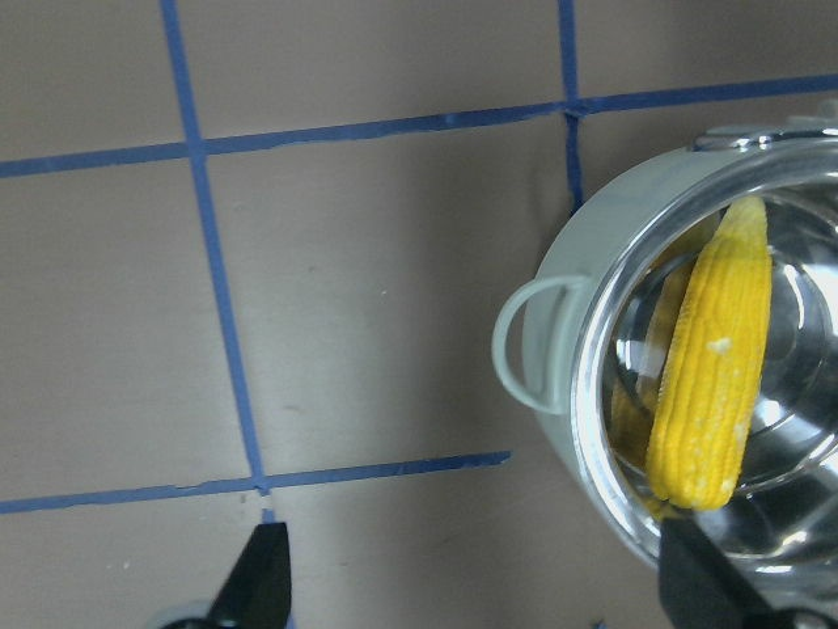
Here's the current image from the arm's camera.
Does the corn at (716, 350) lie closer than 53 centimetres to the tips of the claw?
Yes.

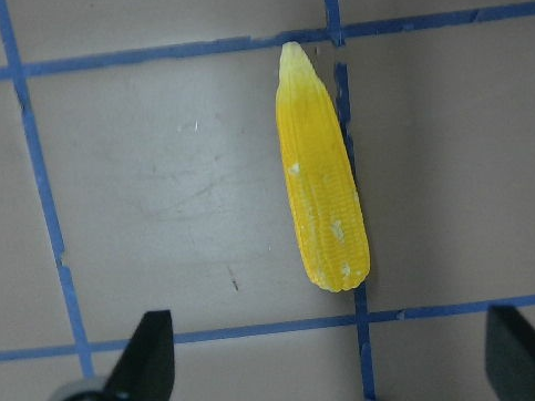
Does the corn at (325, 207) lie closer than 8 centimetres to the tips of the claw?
No.

